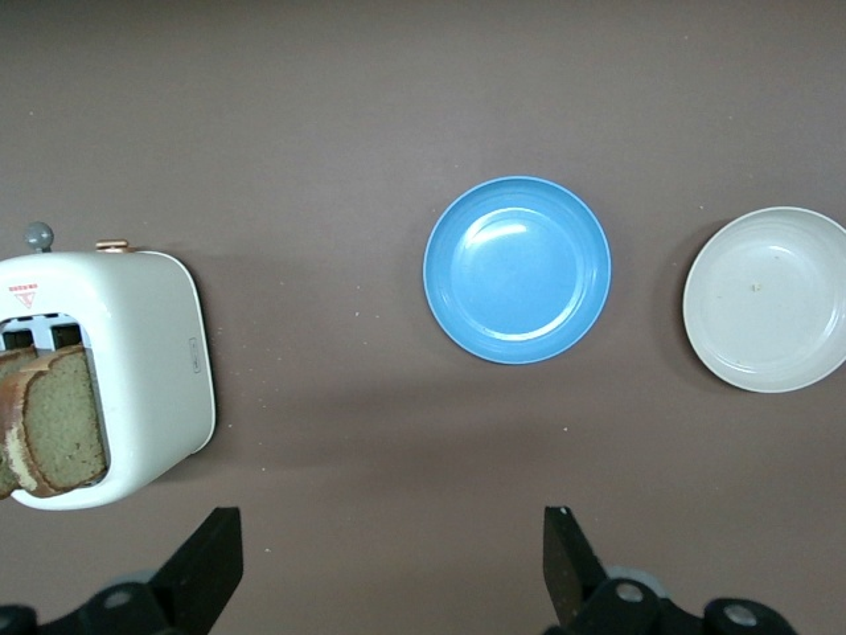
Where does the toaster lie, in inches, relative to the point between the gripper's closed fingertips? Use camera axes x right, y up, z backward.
-9.9, 3.2, -10.7

